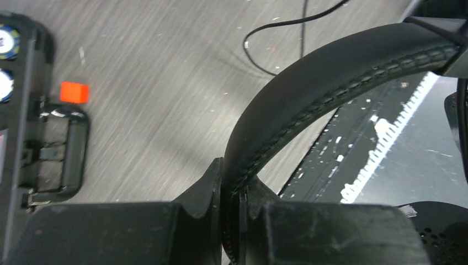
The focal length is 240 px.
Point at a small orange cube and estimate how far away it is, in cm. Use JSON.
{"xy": [73, 91], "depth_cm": 32.1}
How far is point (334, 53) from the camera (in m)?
0.080
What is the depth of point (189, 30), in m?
0.362
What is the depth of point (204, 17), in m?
0.363
